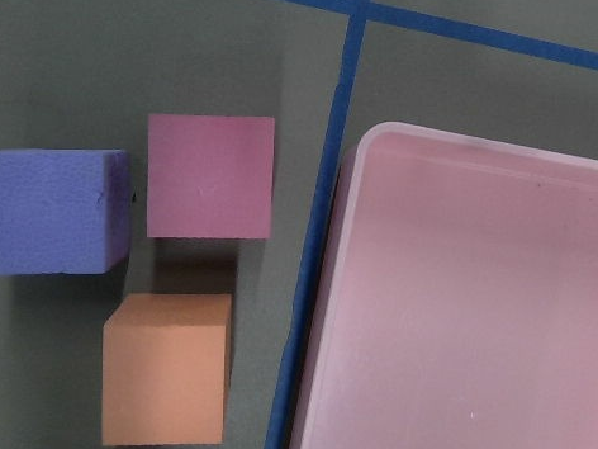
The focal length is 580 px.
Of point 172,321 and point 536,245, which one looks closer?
point 172,321

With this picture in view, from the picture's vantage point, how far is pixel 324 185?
349mm

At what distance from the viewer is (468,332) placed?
36.4cm

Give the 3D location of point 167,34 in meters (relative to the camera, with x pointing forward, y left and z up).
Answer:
(0.330, 0.075, 0.108)

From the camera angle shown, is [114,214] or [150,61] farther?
[150,61]

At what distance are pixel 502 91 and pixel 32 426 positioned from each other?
345 mm

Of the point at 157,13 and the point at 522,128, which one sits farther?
the point at 522,128

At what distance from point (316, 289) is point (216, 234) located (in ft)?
0.306

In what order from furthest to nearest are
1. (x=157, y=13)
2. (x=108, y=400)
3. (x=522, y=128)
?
(x=522, y=128), (x=157, y=13), (x=108, y=400)

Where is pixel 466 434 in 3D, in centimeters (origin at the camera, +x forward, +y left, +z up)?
(37.3, -10.6, -13.2)

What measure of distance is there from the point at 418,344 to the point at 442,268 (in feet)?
0.162

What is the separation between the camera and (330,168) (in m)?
0.347

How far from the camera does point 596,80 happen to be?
1.152 feet

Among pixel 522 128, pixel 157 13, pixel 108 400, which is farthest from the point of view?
pixel 522 128

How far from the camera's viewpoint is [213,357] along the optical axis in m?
0.290

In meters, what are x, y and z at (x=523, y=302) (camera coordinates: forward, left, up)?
(0.364, -0.140, -0.049)

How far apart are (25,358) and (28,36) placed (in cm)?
18.5

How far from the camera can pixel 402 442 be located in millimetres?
371

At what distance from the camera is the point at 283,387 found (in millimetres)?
364

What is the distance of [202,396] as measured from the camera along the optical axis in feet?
0.958

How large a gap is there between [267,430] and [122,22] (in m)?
0.257

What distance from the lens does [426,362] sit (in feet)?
1.196

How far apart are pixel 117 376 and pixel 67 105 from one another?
15.3 centimetres
